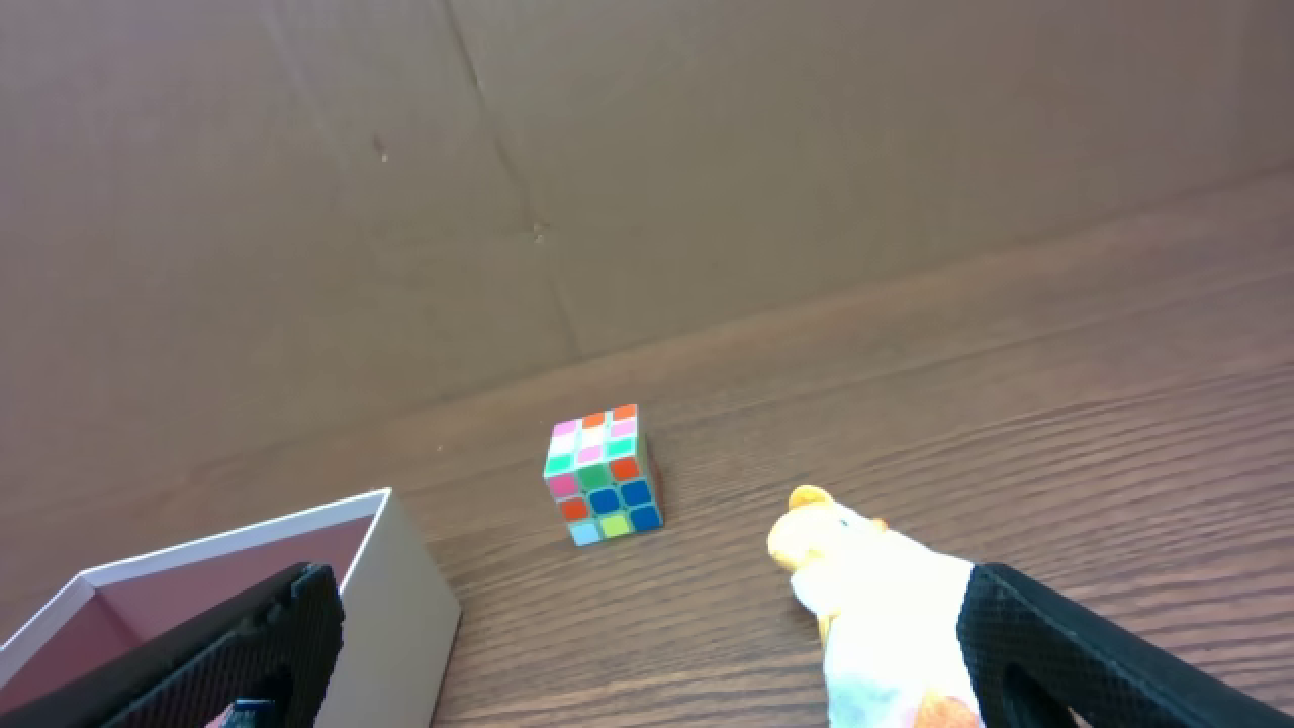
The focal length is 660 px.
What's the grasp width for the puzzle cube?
6.1 cm
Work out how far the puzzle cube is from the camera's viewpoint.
37.6 cm
